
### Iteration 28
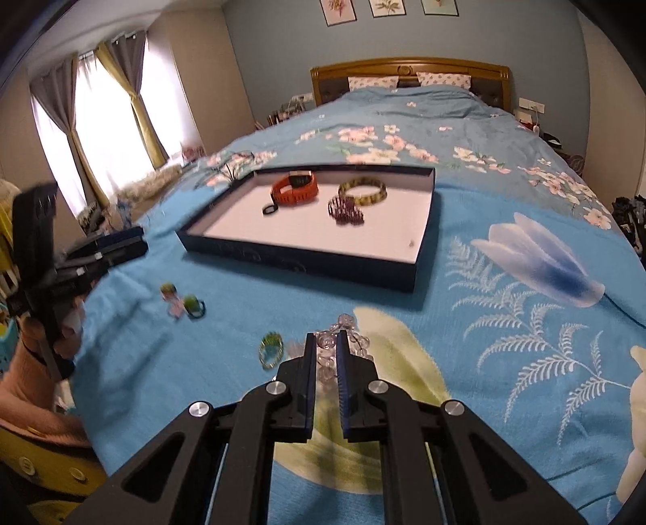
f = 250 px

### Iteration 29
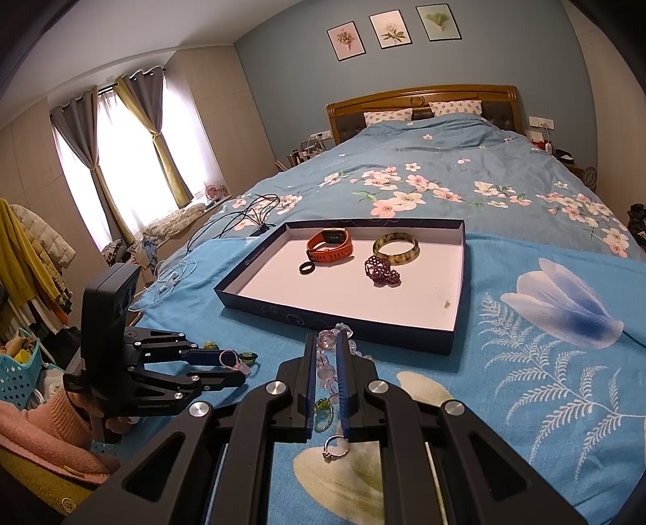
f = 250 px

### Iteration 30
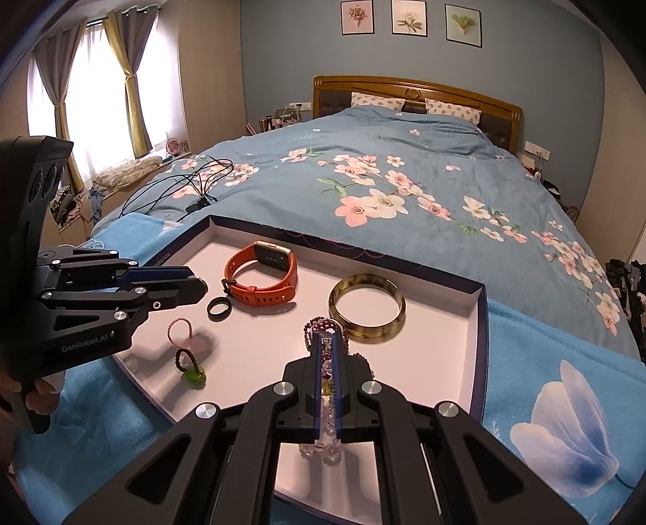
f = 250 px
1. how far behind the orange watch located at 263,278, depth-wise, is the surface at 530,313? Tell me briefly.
My estimate is 5.3 cm.
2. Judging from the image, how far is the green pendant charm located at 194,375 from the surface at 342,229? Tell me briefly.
I'd say 32.4 cm.
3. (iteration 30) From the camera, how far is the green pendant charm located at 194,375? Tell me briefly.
Somewhere near 14.6 cm.
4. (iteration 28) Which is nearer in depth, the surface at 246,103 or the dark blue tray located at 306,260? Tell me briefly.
The dark blue tray located at 306,260 sits closer.
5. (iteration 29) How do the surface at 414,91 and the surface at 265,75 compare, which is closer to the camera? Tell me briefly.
It's the surface at 414,91.
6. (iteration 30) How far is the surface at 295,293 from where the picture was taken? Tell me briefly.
Around 20.6 cm.
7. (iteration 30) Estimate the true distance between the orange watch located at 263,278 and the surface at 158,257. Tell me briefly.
Roughly 11.8 cm in a straight line.
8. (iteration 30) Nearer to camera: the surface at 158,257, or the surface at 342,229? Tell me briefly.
Should be the surface at 158,257.
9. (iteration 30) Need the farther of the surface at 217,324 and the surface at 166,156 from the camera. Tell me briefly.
I think the surface at 166,156.
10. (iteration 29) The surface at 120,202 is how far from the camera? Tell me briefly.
It's 171.8 cm away.
